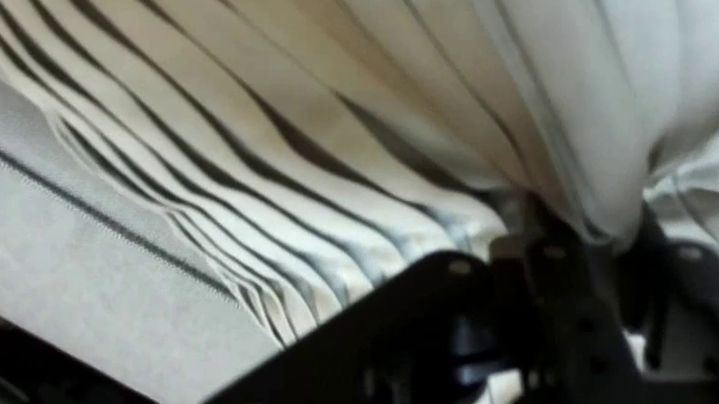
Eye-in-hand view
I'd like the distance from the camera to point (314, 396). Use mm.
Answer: ~92 mm
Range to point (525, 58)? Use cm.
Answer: ~12.9 cm
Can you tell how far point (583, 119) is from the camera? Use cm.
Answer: ~13.3 cm
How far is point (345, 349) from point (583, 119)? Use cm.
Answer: ~6.9 cm
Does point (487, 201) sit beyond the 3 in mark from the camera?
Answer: yep
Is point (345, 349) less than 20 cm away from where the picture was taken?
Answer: yep
